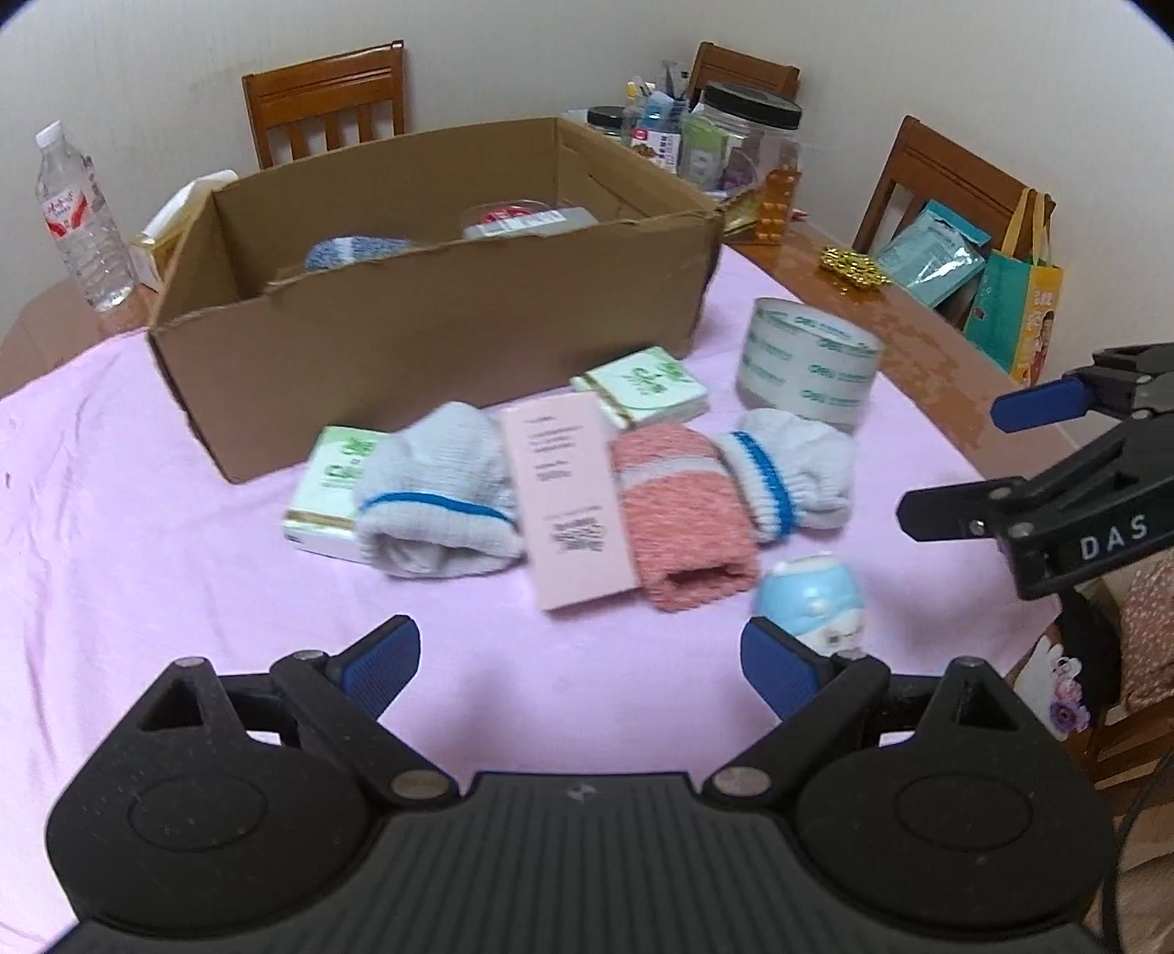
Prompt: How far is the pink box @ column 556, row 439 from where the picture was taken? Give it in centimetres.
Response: 20

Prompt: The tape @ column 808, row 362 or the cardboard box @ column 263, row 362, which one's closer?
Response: cardboard box

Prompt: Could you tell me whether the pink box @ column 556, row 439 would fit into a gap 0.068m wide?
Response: yes

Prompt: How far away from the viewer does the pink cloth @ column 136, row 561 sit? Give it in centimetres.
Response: 21

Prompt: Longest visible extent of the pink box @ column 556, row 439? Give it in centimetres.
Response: 8

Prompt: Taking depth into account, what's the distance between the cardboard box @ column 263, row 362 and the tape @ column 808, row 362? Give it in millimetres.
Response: 258

